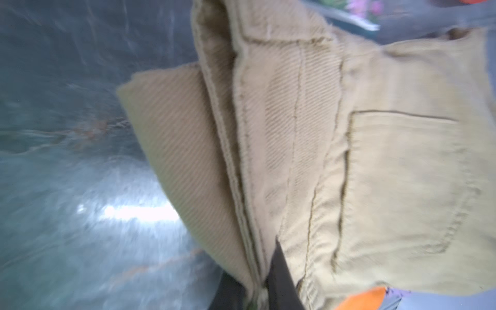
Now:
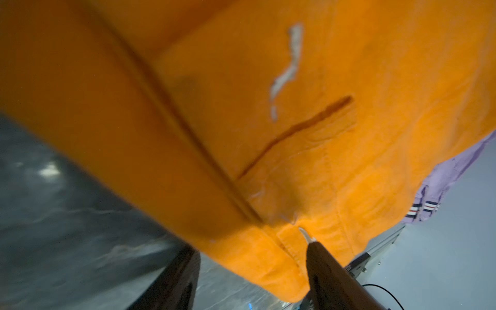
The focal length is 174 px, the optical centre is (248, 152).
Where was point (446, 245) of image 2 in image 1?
out of view
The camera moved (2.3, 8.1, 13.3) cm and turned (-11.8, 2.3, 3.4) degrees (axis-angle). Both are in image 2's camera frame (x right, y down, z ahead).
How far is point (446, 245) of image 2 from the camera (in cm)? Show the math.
Same point in image 1: out of view, so can't triangulate
Depth ~ 41.8 cm
